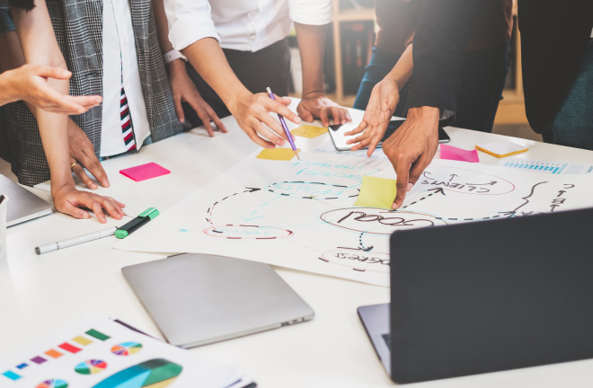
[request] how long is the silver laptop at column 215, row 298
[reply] Roughly 0.28 m
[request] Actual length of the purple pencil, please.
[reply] Roughly 0.15 m
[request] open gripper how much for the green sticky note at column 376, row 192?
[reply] Roughly 0.07 m
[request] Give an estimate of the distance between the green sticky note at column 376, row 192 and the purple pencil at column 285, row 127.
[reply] Roughly 0.22 m
